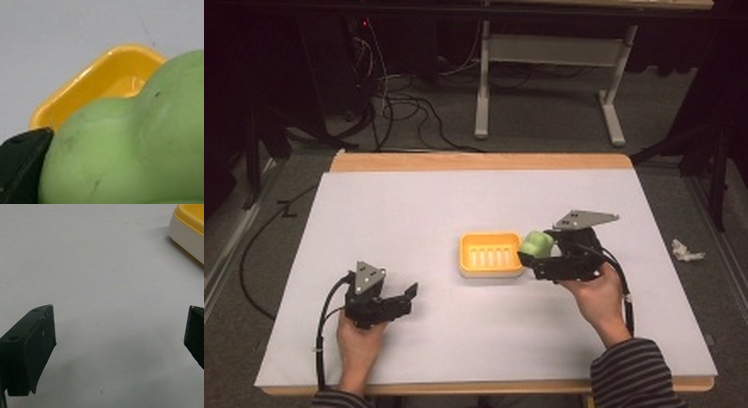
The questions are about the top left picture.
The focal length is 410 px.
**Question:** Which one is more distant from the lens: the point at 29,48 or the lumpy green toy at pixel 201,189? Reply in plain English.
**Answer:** Of the point at 29,48 and the lumpy green toy at pixel 201,189, the one farther from the camera is the point at 29,48.

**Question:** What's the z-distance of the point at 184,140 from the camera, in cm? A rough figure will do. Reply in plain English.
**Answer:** The distance between the lens and the point at 184,140 is 6 centimetres.

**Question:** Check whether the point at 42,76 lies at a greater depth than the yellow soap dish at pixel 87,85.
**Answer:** Yes

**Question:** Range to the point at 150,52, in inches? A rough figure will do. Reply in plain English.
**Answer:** The camera is separated from the point at 150,52 by 10 inches.

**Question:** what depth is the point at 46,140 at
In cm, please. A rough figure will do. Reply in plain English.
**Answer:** The camera is separated from the point at 46,140 by 9 centimetres.

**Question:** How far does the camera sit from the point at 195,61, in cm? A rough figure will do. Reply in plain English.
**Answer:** In this image, the depth of the point at 195,61 is roughly 7 centimetres.

